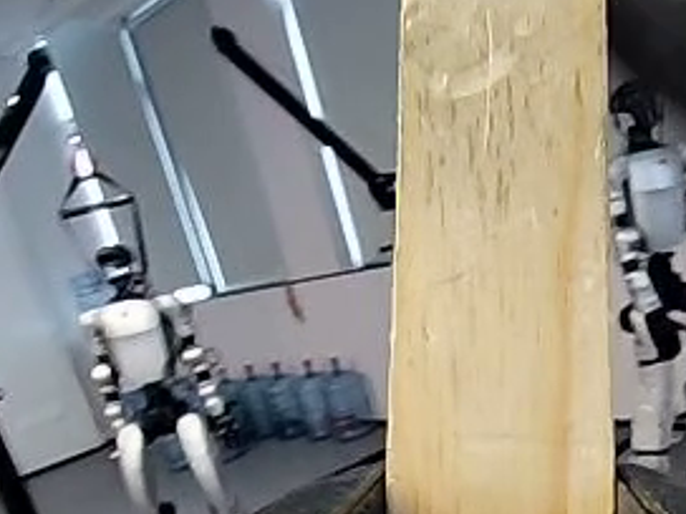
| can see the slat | Y |
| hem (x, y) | Not visible |
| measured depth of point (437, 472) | 9 centimetres |
